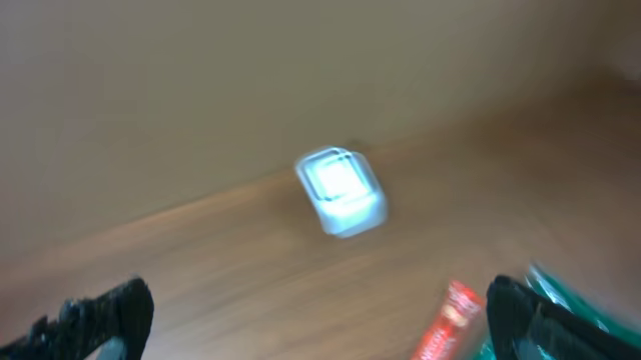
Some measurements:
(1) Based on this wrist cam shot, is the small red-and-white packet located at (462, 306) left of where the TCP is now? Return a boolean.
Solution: false
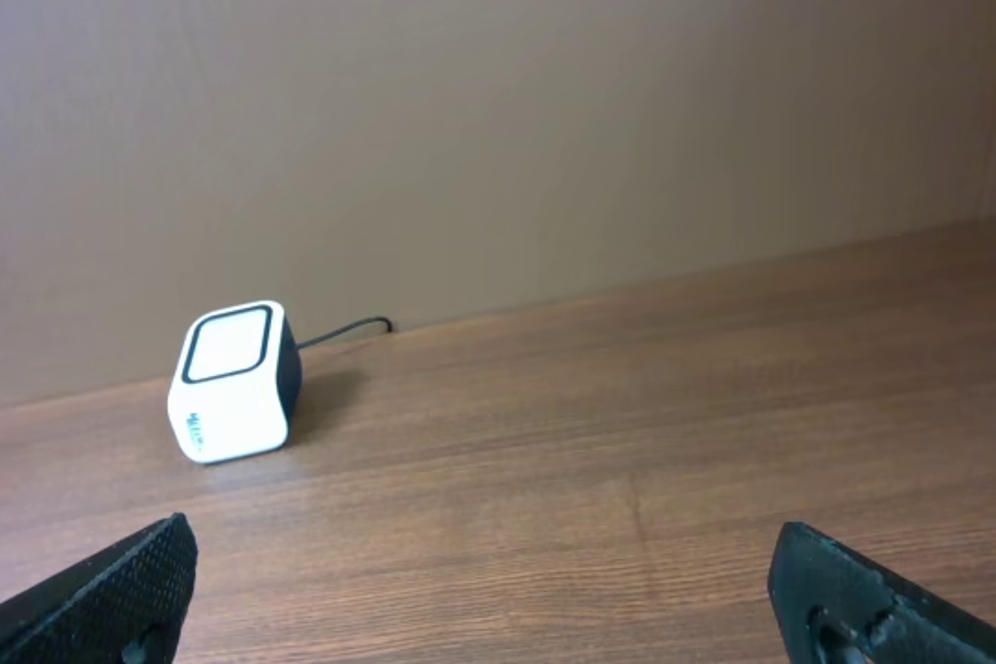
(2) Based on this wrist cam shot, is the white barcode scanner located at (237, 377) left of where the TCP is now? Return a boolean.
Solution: true
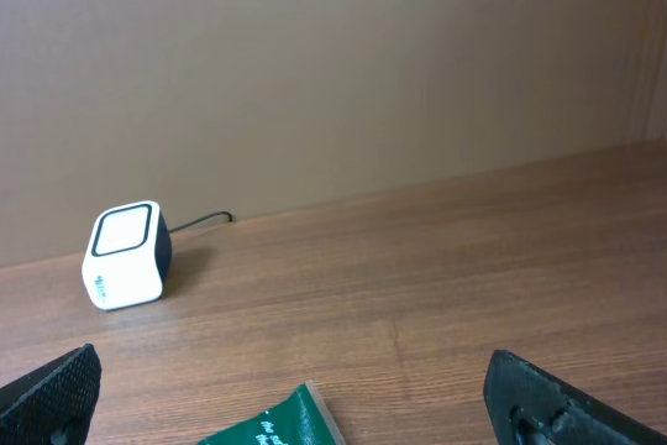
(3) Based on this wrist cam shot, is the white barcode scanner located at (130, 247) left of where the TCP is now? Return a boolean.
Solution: true
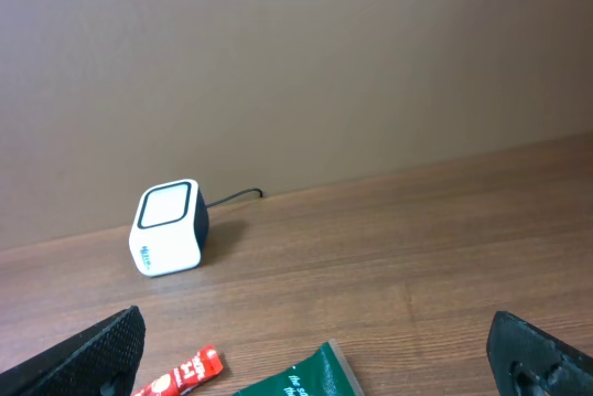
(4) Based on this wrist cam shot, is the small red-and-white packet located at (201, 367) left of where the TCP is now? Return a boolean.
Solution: true
